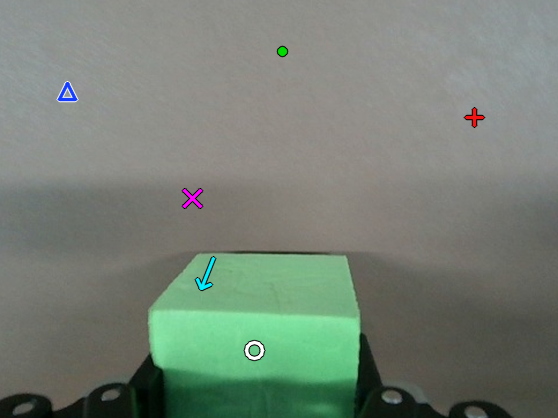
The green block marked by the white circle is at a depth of 12.2cm.
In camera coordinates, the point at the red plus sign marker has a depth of 17.8cm.
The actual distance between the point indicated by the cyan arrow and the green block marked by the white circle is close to 2.8cm.
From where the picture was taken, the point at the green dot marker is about 17.9cm away.
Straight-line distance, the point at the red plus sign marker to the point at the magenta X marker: 12.1cm.
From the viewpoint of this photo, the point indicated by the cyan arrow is 13.9cm away.
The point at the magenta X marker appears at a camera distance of 19.2cm.
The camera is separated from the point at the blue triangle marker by 18.7cm.
